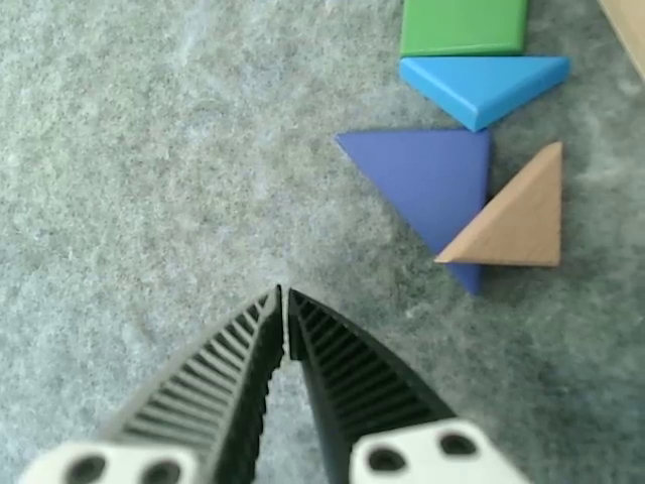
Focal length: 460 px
The image puts pixel (234,34) at a depth of 5.9 in.
The range from the camera to pixel (202,224) is 5.9 in.
The distance separating pixel (232,108) and pixel (202,224) is roughly 1.5 in.
The distance separating pixel (187,403) and pixel (459,192) is roughly 3.4 in.
In this photo, of pixel (337,382) and pixel (459,192), the more distant one is pixel (459,192).
The z-distance from the camera to pixel (187,403) is 3.4 in.
Pixel (581,351) is at a depth of 4.7 in.
